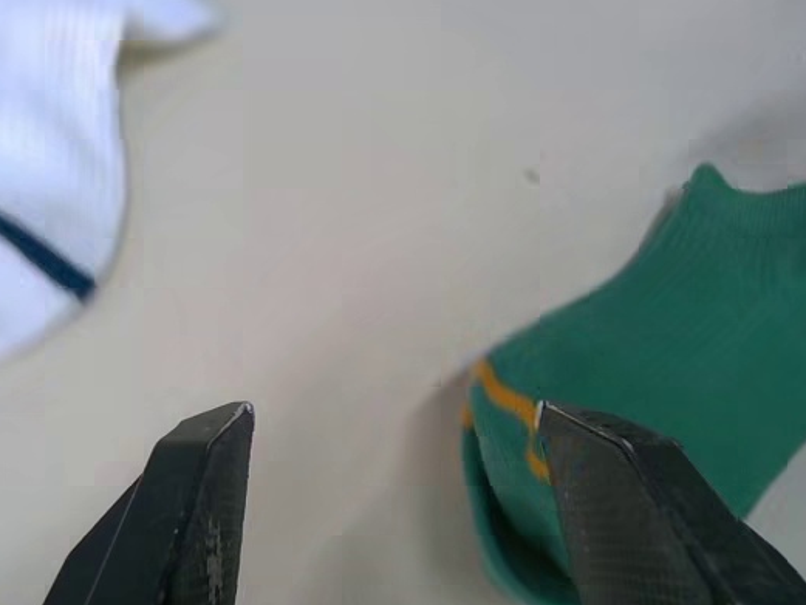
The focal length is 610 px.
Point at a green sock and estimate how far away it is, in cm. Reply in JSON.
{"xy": [704, 345], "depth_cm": 18.5}
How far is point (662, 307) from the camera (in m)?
0.188
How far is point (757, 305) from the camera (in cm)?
21.6
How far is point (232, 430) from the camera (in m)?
0.083
